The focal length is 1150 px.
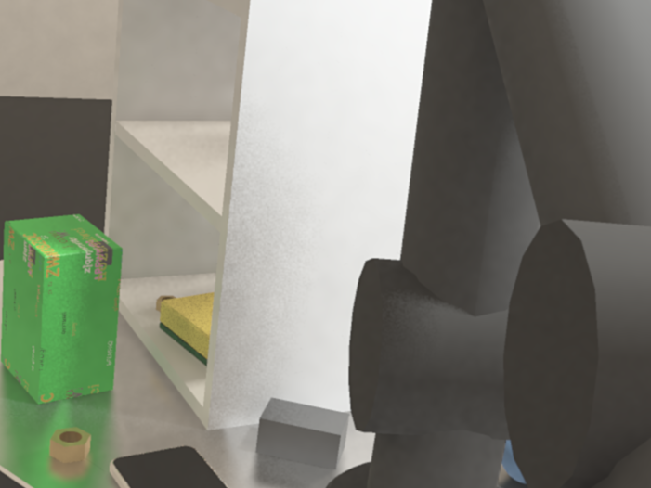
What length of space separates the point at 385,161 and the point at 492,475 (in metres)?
0.269

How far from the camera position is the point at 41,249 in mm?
878

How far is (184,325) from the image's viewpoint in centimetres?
99.7

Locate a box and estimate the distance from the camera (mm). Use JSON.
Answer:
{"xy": [59, 306], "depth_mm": 888}

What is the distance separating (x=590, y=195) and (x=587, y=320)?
0.268 feet

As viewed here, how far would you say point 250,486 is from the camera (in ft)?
2.738

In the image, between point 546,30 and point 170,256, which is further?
point 170,256

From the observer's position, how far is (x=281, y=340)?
2.963 feet

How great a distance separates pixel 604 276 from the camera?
41.5 cm

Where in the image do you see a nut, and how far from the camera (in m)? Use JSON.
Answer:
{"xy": [70, 444], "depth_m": 0.832}

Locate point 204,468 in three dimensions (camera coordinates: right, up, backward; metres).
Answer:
(-0.087, -0.163, -0.834)

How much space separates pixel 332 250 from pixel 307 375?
0.352 ft

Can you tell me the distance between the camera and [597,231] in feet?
1.442

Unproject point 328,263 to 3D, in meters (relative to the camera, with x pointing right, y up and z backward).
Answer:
(0.002, -0.015, -0.897)

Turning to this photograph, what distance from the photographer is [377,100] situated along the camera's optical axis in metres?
0.863

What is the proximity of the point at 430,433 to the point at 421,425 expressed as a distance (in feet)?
0.045

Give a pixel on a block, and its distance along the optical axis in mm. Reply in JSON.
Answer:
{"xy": [302, 432], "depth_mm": 866}

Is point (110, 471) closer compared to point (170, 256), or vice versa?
point (110, 471)

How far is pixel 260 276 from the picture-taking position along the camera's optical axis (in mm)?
873
